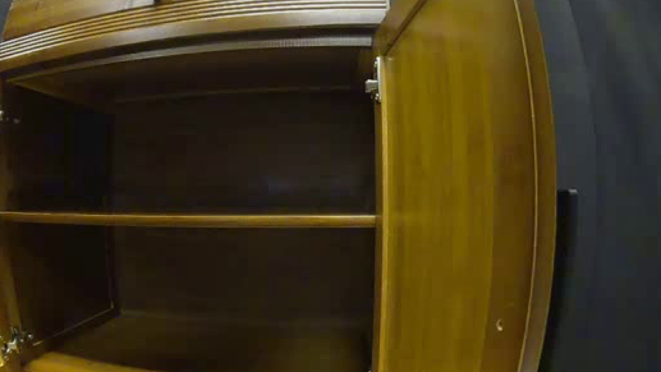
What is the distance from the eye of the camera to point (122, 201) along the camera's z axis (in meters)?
0.780

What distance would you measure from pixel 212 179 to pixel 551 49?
917 mm

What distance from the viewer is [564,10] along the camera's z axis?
92.2 centimetres

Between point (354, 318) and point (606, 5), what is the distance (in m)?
1.110

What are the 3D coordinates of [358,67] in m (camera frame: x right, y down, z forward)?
(0.039, -0.180, 0.526)

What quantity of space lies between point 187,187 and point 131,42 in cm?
41.4

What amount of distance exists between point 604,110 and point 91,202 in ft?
3.982

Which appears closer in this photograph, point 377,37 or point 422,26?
point 422,26

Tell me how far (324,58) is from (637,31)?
0.864m

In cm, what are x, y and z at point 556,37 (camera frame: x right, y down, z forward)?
(61.1, -45.3, 91.7)

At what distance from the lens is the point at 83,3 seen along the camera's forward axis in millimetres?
426

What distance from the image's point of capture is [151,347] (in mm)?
621

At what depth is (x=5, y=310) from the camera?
43.8 centimetres

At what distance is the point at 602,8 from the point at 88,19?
1.173 meters

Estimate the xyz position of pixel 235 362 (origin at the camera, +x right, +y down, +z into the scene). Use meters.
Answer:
(-0.149, 0.319, 0.586)

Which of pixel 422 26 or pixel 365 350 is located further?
pixel 365 350

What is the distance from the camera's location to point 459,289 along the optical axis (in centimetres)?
21.1

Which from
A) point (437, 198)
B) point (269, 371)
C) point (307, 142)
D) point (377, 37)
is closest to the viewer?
point (437, 198)

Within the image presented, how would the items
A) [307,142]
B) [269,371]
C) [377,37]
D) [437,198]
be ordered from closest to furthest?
[437,198]
[377,37]
[269,371]
[307,142]

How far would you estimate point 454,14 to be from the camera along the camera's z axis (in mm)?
200

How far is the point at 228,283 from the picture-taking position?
2.601ft

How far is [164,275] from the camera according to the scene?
0.797m
